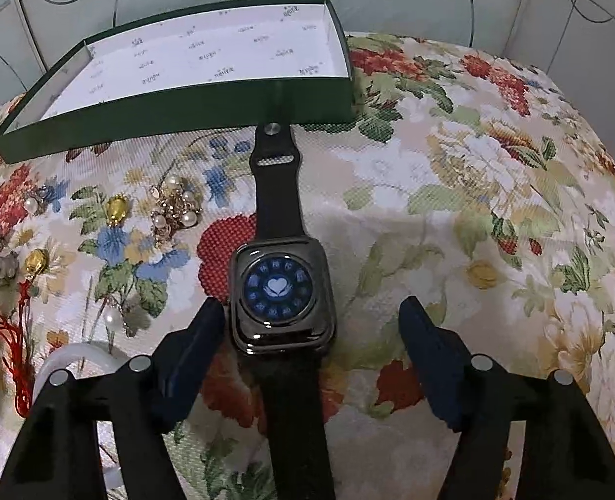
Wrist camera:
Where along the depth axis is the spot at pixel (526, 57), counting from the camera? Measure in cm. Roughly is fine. 31 cm
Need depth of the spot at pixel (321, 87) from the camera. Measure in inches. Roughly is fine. 6 in
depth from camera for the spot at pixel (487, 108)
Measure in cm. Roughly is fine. 20 cm
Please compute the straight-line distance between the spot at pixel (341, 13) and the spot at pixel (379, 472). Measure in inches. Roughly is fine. 16 in
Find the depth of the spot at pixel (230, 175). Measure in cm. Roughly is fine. 16 cm
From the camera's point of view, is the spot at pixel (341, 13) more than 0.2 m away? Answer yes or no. yes
